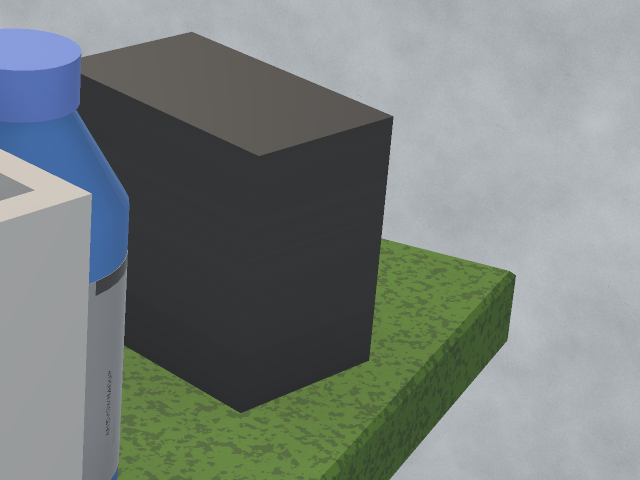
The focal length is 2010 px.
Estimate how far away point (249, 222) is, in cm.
56.5
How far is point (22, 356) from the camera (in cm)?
42.7
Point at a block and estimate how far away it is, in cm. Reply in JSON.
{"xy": [241, 214], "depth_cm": 56.6}
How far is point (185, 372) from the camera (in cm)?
60.3
